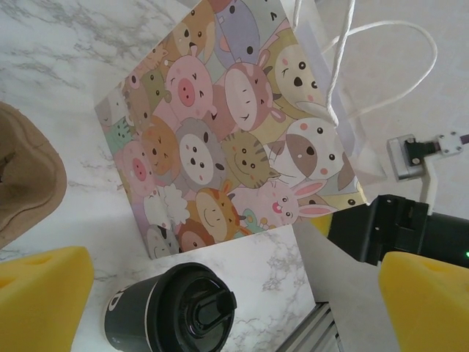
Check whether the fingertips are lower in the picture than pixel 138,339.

No.

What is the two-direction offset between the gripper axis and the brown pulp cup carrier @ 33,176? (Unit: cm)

It's 16.6 cm left and 4.2 cm down.

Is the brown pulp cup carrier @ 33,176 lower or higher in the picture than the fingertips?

In the picture, the brown pulp cup carrier @ 33,176 appears higher than the fingertips.

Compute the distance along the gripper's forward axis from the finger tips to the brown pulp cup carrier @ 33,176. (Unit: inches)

Approximately 5.1 in.

